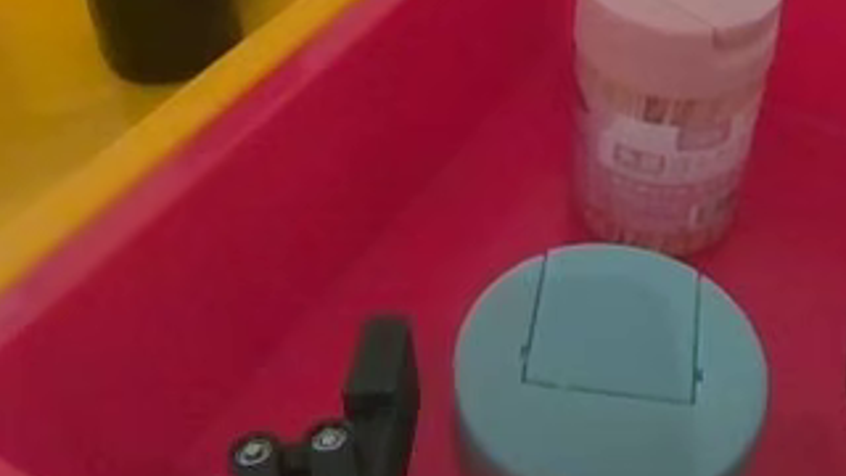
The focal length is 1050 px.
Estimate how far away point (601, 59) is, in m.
0.248
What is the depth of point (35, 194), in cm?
29.4
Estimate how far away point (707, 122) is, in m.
0.251
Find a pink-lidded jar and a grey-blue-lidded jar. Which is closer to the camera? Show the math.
Pink-lidded jar: pixel (672, 80), depth ~ 24.1 cm
Grey-blue-lidded jar: pixel (609, 379), depth ~ 16.0 cm
Compare the depths: 16.0 < 24.1
Answer: grey-blue-lidded jar
